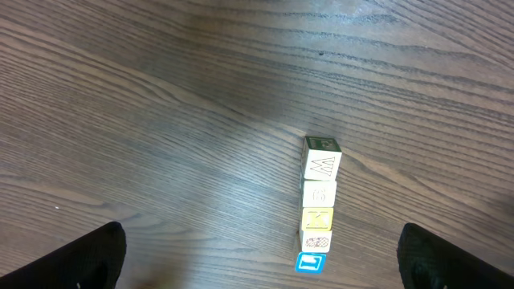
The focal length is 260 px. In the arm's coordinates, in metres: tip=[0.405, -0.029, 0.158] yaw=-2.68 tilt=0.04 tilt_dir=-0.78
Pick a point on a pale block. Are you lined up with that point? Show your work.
Pale block: pixel (322, 153)
Where the gripper would land: (260, 110)
Offset right in the picture ≈ 0.056 m
Offset up in the picture ≈ -0.030 m
Picture right, in the arm's axes = (cos(yaw), sin(yaw)) = (cos(-2.68), sin(-2.68)) = (-0.895, -0.445)
Picture up, in the arm's axes = (-sin(yaw), cos(yaw)) = (0.445, -0.895)
Move = offset right * picture right + offset up * picture up = 0.056 * (-0.895, -0.445) + (-0.030) * (0.445, -0.895) = (-0.063, 0.002) m
New position = tip + move = (0.405, -0.029) + (-0.063, 0.002) = (0.342, -0.027) m
Distance to move = sqrt((-0.063)^2 + 0.002^2) = 0.063 m
Lined up (within 0.02 m)? 0.063 >= 0.02, so no
